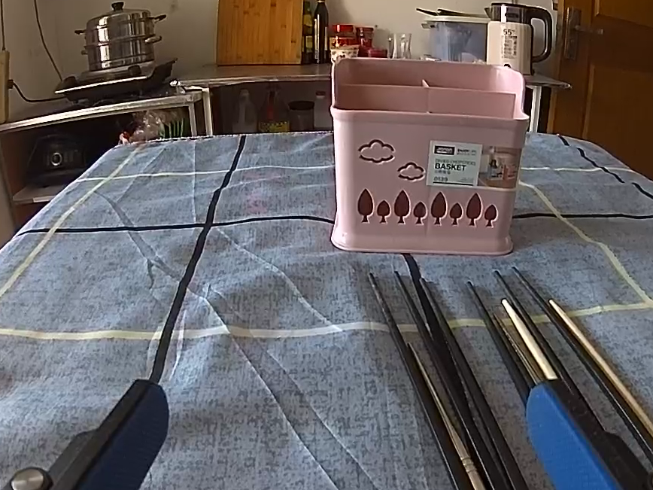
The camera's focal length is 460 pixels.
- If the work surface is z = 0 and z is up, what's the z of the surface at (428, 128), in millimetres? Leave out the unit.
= 92
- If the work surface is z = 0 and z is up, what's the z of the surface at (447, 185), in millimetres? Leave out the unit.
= 50
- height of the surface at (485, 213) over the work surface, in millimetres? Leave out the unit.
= 28
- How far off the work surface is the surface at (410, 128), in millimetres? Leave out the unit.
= 92
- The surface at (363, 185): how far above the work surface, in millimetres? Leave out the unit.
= 47
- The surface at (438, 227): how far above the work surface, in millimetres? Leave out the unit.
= 15
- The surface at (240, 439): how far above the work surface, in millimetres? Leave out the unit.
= 0
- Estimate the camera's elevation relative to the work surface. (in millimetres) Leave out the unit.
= 167
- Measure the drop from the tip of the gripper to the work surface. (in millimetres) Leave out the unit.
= 73
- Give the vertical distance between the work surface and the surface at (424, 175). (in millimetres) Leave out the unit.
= 57
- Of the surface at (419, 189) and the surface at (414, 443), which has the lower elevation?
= surface at (414, 443)
